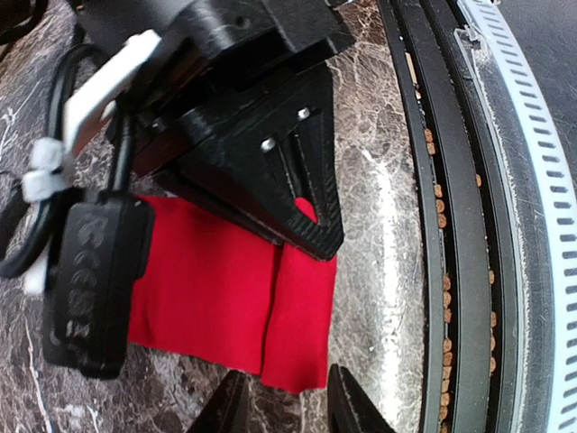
- The surface at (451, 69) and the surface at (227, 188): which is further from the camera?
- The surface at (451, 69)
- How far does the camera sit from the surface at (408, 394)? Write numbers in words.
- Thirteen centimetres
- need distance the surface at (474, 76) to the surface at (408, 394)
Write numbers in words.
- Twenty-one centimetres
- Find the depth of the surface at (255, 59). Write numbers in words.
- Seven centimetres
- The surface at (474, 76) is how far from the camera? Write numbers in words.
- Eighteen centimetres
- How far is the surface at (385, 209) from where the picture was taken? Write numbers in words.
- Sixteen centimetres
- The surface at (398, 87) — depth? Write numbers in words.
- Eighteen centimetres
- How far do you reckon the surface at (227, 188) is from the surface at (451, 69)? Write numbers in words.
- Nineteen centimetres
